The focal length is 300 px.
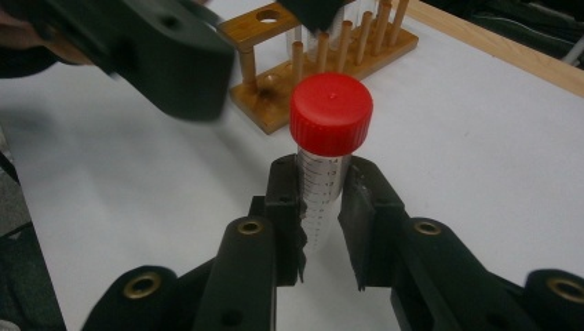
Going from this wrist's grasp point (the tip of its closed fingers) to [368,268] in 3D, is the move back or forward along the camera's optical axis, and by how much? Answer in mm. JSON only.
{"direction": "back", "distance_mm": 32}

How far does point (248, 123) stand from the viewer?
0.30m

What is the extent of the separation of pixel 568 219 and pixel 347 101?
27.7 cm

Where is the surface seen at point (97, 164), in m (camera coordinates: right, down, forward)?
(-0.176, 0.000, 0.269)

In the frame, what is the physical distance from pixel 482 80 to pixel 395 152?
0.537 ft

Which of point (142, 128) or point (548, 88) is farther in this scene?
point (548, 88)

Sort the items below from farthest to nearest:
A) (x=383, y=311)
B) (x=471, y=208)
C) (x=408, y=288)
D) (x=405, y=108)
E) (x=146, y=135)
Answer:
(x=405, y=108) > (x=146, y=135) > (x=471, y=208) > (x=383, y=311) > (x=408, y=288)

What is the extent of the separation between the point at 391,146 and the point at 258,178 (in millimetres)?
129

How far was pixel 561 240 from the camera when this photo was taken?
22.7cm

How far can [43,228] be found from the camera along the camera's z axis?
0.759 feet

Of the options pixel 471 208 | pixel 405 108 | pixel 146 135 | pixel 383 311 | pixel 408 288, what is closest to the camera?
pixel 408 288

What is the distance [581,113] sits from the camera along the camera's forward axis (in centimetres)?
31.0

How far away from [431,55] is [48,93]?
45.0cm

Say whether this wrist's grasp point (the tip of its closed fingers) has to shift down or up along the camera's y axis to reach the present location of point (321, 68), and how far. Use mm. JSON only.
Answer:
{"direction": "up", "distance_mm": 101}

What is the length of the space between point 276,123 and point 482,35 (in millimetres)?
368

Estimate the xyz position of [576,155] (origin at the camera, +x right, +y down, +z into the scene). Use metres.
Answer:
(0.265, -0.009, 0.277)

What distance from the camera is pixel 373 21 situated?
0.35 m

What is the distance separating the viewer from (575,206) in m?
0.24

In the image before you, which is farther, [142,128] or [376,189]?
[142,128]

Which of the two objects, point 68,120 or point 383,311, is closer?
point 383,311

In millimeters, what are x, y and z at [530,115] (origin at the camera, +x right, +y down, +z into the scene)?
(250, -52, 310)

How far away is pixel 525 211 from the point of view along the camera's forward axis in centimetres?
24.2

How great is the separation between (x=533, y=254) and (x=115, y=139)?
36.8cm

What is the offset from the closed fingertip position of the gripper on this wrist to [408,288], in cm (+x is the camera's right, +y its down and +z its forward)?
(1.9, 2.3, -4.2)

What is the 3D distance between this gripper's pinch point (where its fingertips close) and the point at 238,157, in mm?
172

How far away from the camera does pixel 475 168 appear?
26.8 cm

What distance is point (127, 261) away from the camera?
0.22m
